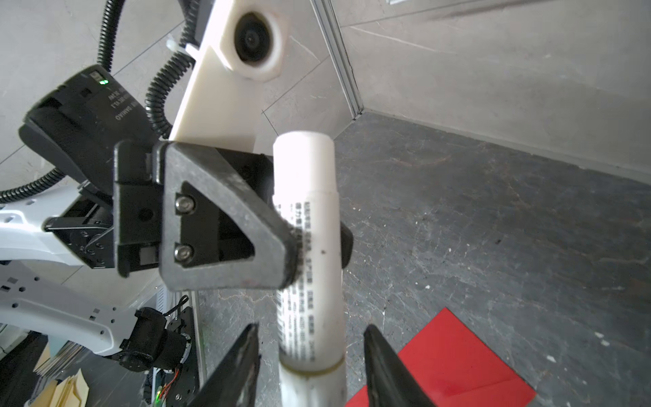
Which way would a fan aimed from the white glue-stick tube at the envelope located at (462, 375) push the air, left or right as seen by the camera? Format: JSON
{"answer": "right"}

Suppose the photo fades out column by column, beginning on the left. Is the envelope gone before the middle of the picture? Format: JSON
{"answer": "no"}

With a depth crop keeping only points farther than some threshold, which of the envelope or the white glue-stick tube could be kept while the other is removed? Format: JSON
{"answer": "the envelope"}

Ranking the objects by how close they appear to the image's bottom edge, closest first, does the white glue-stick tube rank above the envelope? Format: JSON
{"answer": "no"}

